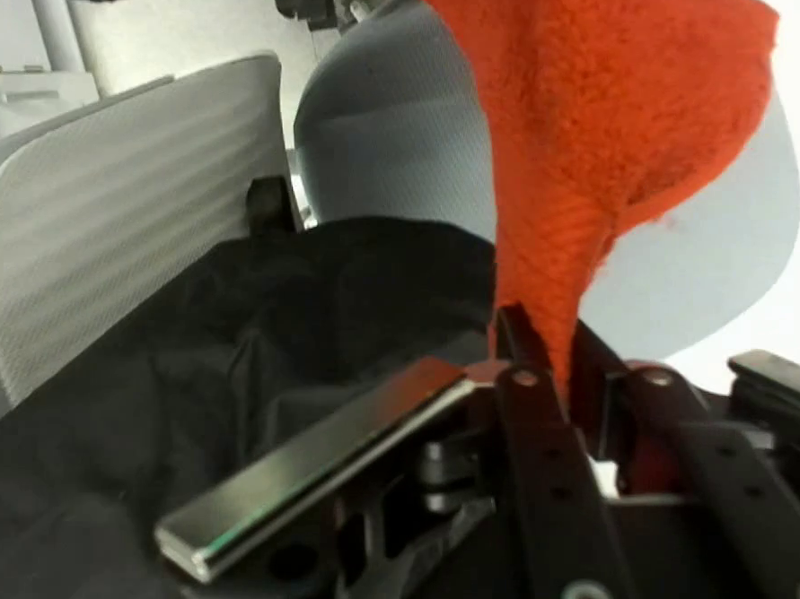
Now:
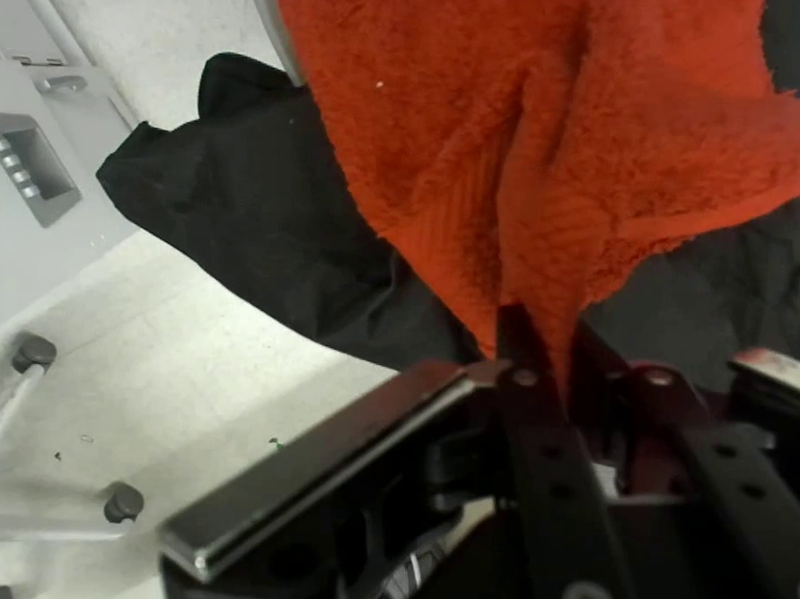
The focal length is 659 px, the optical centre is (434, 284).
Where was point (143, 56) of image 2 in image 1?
[139, 71]
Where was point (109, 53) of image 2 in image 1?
[109, 59]
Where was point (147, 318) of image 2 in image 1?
hidden
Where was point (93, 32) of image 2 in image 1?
[100, 36]
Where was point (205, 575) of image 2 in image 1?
on the gripper
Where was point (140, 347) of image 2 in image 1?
hidden
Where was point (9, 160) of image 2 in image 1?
out of view
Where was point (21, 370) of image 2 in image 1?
out of view
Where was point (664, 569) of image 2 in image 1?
on the gripper
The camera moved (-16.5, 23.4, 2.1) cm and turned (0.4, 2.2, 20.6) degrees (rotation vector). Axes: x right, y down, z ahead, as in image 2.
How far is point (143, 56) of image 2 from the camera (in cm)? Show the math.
Same point in image 1: (139, 71)
Lens distortion: small
Corrected for the turn = (139, 71) rotated by (-0.4, -2.2, -20.6) degrees = (52, 196)
Shift in y = 196 − 56 = 140 px
Pixels from centre = 196 − 284 = -88 px
Depth = (focal length × move down − pixels from centre × move ahead) / shift = (659 × 23.4 − (-88) × 2.1) / 140 = (15420.6 − (-184.8)) / 140 = 15605.4 / 140 = 111.5 cm
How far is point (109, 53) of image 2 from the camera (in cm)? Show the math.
Same point in image 1: (109, 59)
Lens distortion: small
Corrected for the turn = (109, 59) rotated by (-0.4, -2.2, -20.6) degrees = (19, 195)
Shift in y = 195 − 53 = 142 px
Pixels from centre = 195 − 284 = -89 px
Depth = (focal length × move down − pixels from centre × move ahead) / shift = (659 × 23.4 − (-89) × 2.1) / 142 = (15420.6 − (-186.9)) / 142 = 15607.5 / 142 = 109.9 cm
